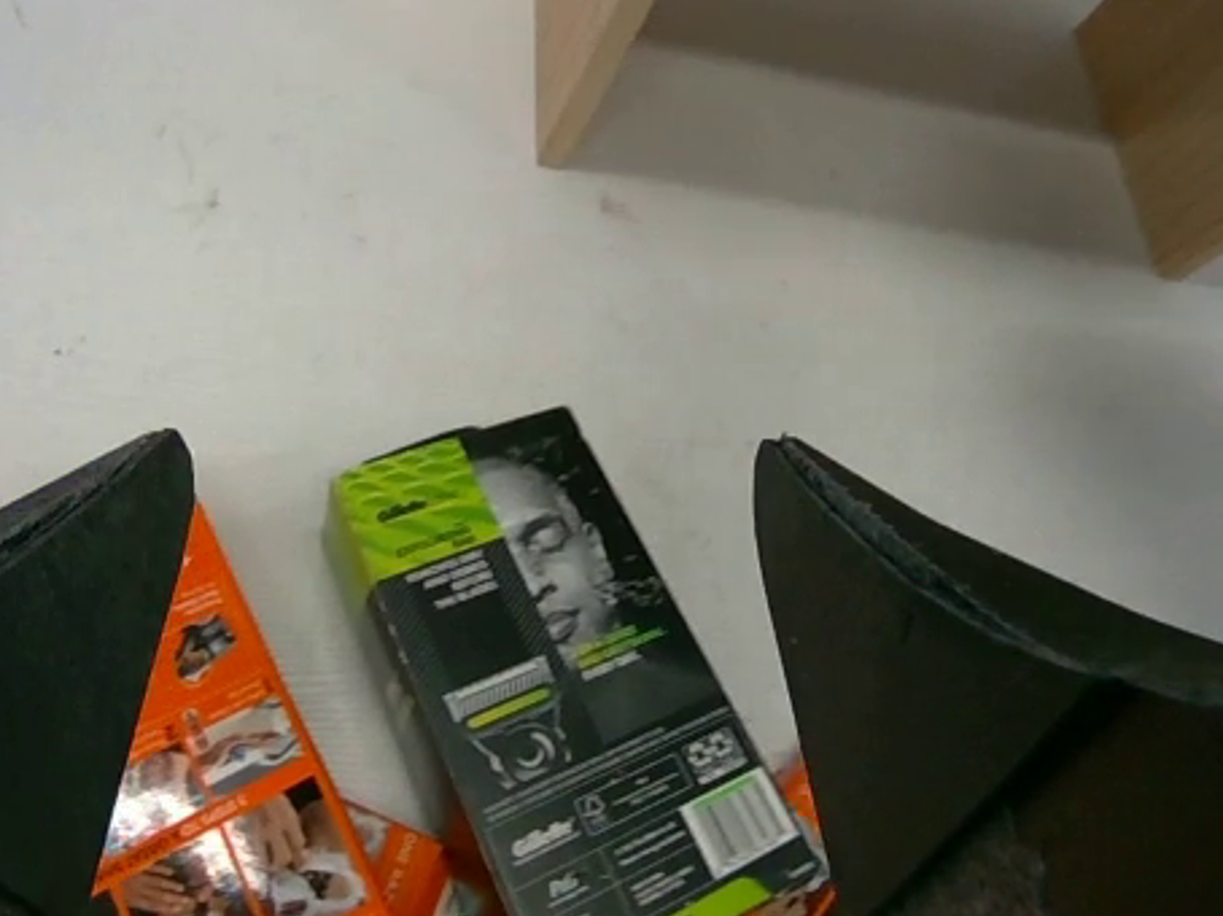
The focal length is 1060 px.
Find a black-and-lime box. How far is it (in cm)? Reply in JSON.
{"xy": [634, 825], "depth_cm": 32.0}
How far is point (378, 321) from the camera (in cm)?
46.4
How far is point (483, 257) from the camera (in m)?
0.495
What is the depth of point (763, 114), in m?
0.593
